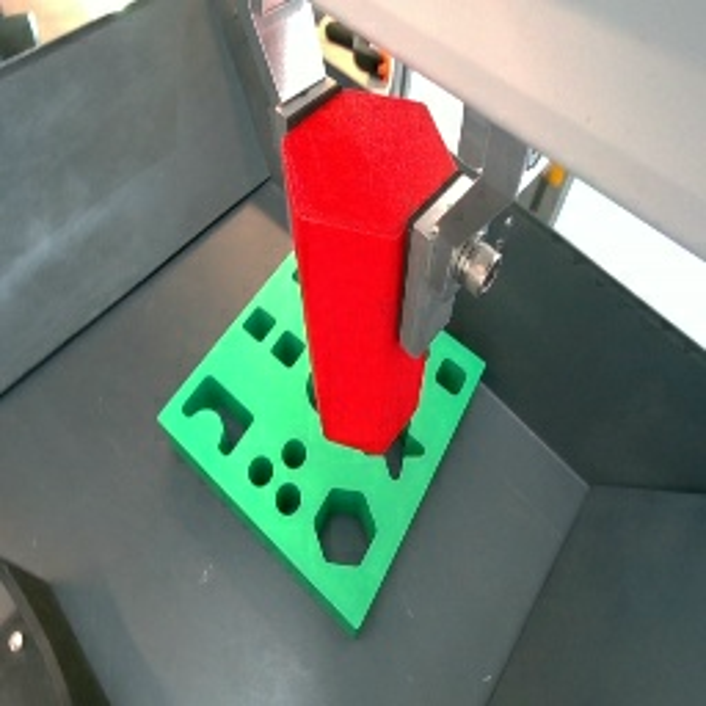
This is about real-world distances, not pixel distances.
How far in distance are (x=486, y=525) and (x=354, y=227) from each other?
0.372m

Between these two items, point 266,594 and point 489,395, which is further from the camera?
point 489,395

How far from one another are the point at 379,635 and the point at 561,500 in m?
0.211

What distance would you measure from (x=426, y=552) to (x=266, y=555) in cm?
15.1

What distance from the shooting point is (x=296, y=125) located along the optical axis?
12.9 centimetres

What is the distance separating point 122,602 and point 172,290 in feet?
0.875

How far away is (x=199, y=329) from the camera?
0.503 metres

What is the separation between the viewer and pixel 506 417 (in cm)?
47.0

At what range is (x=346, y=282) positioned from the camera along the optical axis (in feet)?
0.406

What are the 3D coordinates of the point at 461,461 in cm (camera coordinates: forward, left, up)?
(44.7, -12.1, -8.5)

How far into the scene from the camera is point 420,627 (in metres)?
0.380

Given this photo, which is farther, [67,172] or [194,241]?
[194,241]

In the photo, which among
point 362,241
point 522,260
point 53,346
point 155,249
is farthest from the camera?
point 155,249

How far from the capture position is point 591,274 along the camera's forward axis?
1.208 feet

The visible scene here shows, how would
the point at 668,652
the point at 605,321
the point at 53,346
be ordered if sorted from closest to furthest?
the point at 668,652 < the point at 605,321 < the point at 53,346

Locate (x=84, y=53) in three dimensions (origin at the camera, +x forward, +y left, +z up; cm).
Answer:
(48.7, 29.8, 25.7)

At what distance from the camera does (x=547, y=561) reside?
0.408 metres

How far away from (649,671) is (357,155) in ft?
1.156

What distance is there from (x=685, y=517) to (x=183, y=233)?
1.879 ft

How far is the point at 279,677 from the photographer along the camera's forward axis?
1.181ft

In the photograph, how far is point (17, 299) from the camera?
0.459 m

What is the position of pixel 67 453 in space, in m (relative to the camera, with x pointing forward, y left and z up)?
(0.434, 0.283, -0.077)
